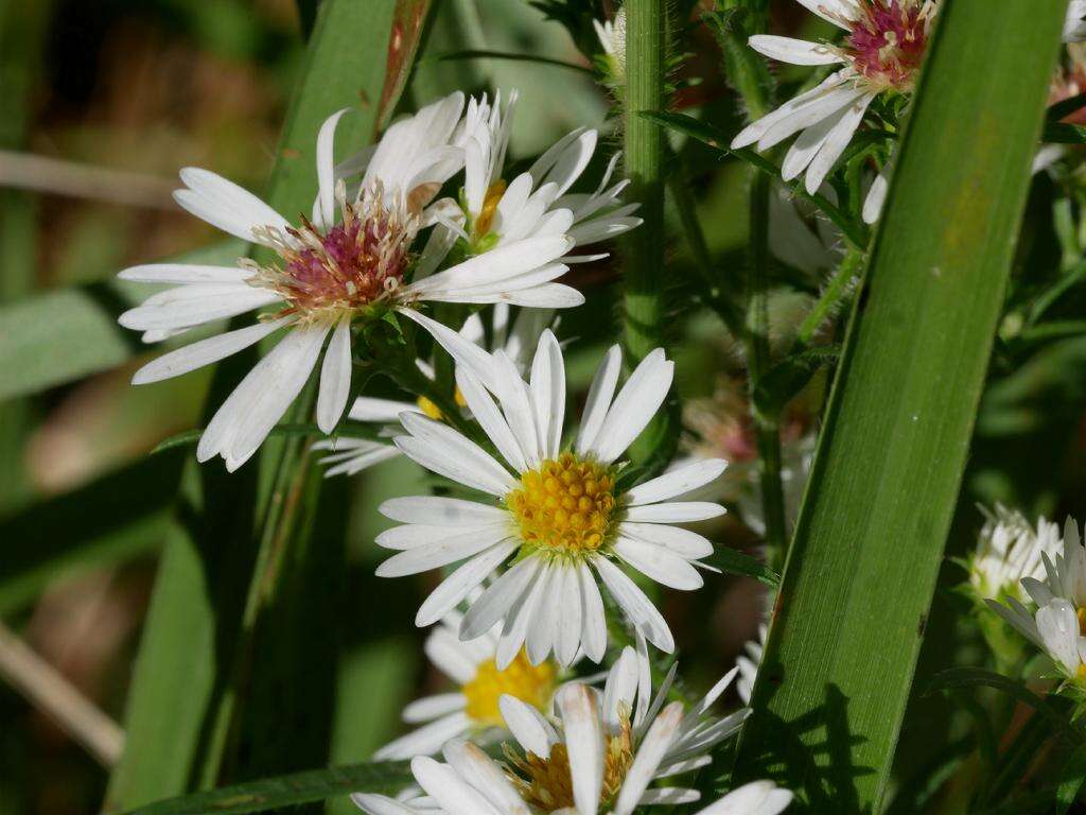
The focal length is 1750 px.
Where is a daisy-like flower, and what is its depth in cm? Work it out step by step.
Pixel: (328, 276)
Edges: (133, 380), (562, 233)
Size in pixels = √((562 - 133)² + (380 - 233)²) = 453 px
Actual size ≈ 2.0 cm
Distance = focal length × actual size / size in pixels = 1750 × 2.0 / 453 = 7.7 cm
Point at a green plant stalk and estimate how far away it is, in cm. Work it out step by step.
Pixel: (756, 375)
Edges: (756, 176), (772, 568)
Size in pixels = √((772 - 756)² + (568 - 176)²) = 392 px
Actual size ≈ 1.9 cm
Distance = focal length × actual size / size in pixels = 1750 × 1.9 / 392 = 8.5 cm
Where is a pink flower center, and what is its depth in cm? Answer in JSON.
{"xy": [343, 261], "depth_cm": 7.8}
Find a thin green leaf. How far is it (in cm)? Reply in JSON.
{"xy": [507, 57], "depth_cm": 8.8}
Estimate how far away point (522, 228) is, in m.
0.075
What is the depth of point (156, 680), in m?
0.107
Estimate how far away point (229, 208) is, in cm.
8.4
